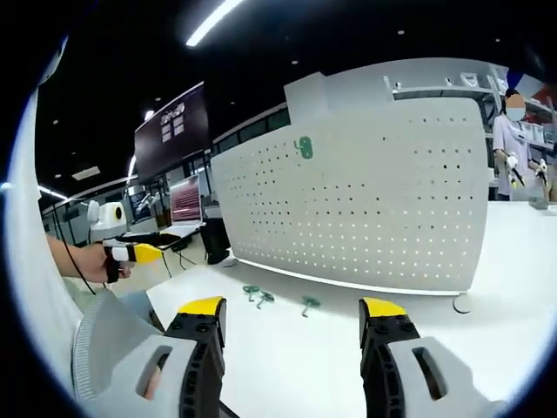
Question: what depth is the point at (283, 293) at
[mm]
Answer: Roughly 419 mm.

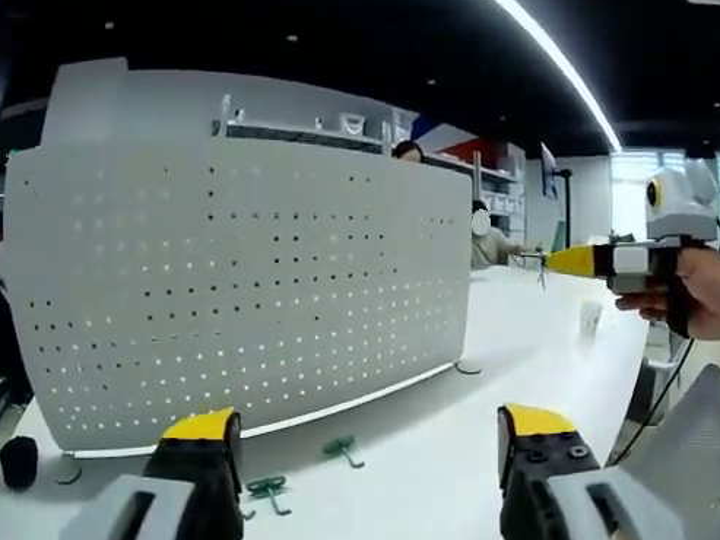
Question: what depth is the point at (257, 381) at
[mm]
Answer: Roughly 356 mm.

